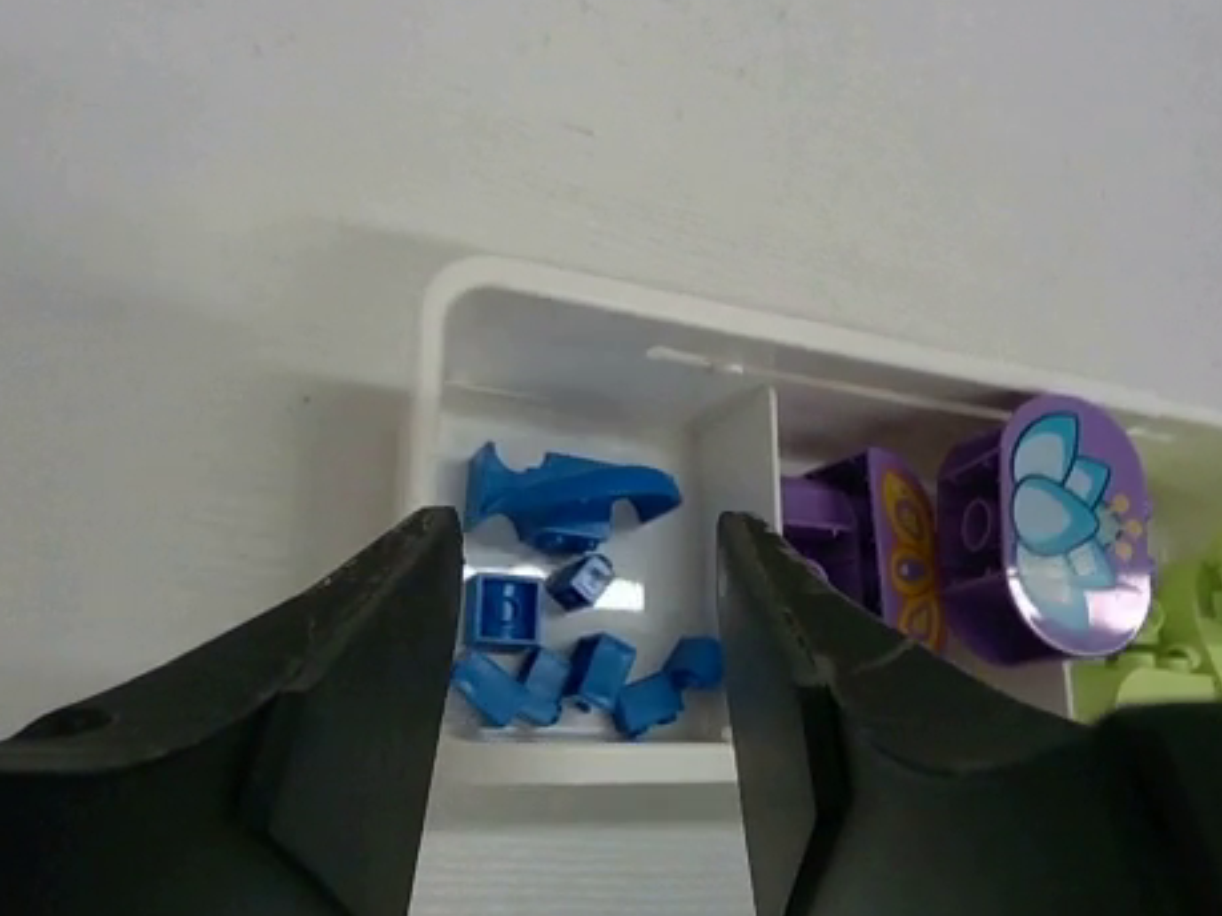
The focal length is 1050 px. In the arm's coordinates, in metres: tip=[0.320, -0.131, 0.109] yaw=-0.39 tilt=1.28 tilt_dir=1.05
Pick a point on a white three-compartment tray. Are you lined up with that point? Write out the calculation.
White three-compartment tray: at (539, 358)
Spot straight below the gripper: (425, 642)
Offset right in the image ~ 0.013 m
Offset up in the image ~ 0.058 m
Image right, in the arm's axes = (cos(yaw), sin(yaw)) = (cos(-0.39), sin(-0.39)) = (0.925, -0.380)
Image up, in the arm's axes = (-sin(yaw), cos(yaw)) = (0.380, 0.925)
Move = offset right * image right + offset up * image up = 0.013 * (0.925, -0.380) + 0.058 * (0.380, 0.925) = (0.034, 0.049) m
Target = tip + move = (0.320, -0.131) + (0.034, 0.049) = (0.354, -0.082) m
Distance to move = sqrt(0.034**2 + 0.049**2) = 0.060 m
Lined up (within 0.02 m)? 0.060 >= 0.02, so no
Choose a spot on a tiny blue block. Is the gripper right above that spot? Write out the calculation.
Tiny blue block: at (504, 603)
Spot straight below the gripper: (425, 642)
Offset right in the image ~ 0.016 m
Offset up in the image ~ 0.009 m
Image right, in the arm's axes = (cos(yaw), sin(yaw)) = (cos(-0.39), sin(-0.39)) = (0.925, -0.380)
Image up, in the arm's axes = (-sin(yaw), cos(yaw)) = (0.380, 0.925)
Move = offset right * image right + offset up * image up = 0.016 * (0.925, -0.380) + 0.009 * (0.380, 0.925) = (0.018, 0.002) m
Target = tip + move = (0.320, -0.131) + (0.018, 0.002) = (0.338, -0.129) m
Distance to move = sqrt(0.018**2 + 0.002**2) = 0.018 m
Lined up (within 0.02 m)? 0.018 < 0.02, so yes
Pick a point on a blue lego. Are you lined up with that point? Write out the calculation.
Blue lego: at (557, 504)
Spot straight below the gripper: (425, 642)
Offset right in the image ~ 0.023 m
Offset up in the image ~ 0.029 m
Image right, in the arm's axes = (cos(yaw), sin(yaw)) = (cos(-0.39), sin(-0.39)) = (0.925, -0.380)
Image up, in the arm's axes = (-sin(yaw), cos(yaw)) = (0.380, 0.925)
Move = offset right * image right + offset up * image up = 0.023 * (0.925, -0.380) + 0.029 * (0.380, 0.925) = (0.032, 0.018) m
Target = tip + move = (0.320, -0.131) + (0.032, 0.018) = (0.352, -0.113) m
Distance to move = sqrt(0.032**2 + 0.018**2) = 0.037 m
Lined up (within 0.02 m)? 0.037 >= 0.02, so no
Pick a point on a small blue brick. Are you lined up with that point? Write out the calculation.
Small blue brick: at (603, 659)
Spot straight below the gripper: (425, 642)
Offset right in the image ~ 0.036 m
Offset up in the image ~ -0.004 m
Image right, in the arm's axes = (cos(yaw), sin(yaw)) = (cos(-0.39), sin(-0.39)) = (0.925, -0.380)
Image up, in the arm's axes = (-sin(yaw), cos(yaw)) = (0.380, 0.925)
Move = offset right * image right + offset up * image up = 0.036 * (0.925, -0.380) + (-0.004) * (0.380, 0.925) = (0.032, -0.017) m
Target = tip + move = (0.320, -0.131) + (0.032, -0.017) = (0.352, -0.148) m
Distance to move = sqrt(0.032**2 + (-0.017)**2) = 0.036 m
Lined up (within 0.02 m)? 0.036 >= 0.02, so no
